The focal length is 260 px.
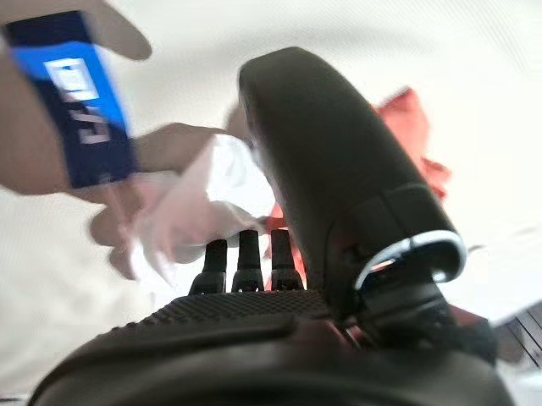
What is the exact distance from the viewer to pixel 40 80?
0.165m

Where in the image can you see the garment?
[414, 149]

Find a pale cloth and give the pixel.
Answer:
(196, 212)

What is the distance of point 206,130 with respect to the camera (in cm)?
19.5

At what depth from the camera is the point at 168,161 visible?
20.0cm
